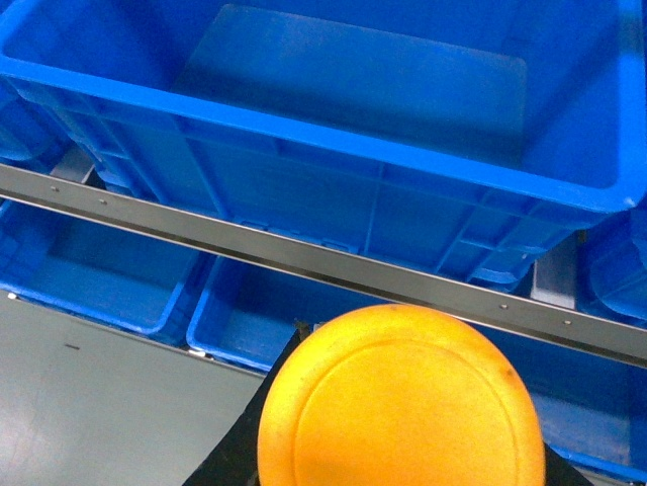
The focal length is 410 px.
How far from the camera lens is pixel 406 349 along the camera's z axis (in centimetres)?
6.4

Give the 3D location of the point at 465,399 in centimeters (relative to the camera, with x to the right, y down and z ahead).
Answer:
(2.1, 2.3, 6.3)

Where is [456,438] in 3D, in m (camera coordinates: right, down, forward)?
(0.019, 0.029, 0.062)

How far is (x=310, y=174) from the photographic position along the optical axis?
0.26m

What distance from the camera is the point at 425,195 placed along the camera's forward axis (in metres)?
0.25

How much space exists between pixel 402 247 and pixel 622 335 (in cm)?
20.1

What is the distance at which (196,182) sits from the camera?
0.33 meters

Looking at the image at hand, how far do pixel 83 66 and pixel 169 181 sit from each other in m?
0.12

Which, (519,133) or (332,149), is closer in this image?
(332,149)

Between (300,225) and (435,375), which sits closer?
(435,375)

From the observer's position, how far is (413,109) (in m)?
0.46

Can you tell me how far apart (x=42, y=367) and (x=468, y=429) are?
4.081 feet

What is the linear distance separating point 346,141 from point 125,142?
0.579ft

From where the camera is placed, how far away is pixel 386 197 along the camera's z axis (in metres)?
0.26

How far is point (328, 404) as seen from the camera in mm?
64

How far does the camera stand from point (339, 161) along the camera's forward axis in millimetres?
239

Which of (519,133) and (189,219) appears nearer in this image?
(189,219)
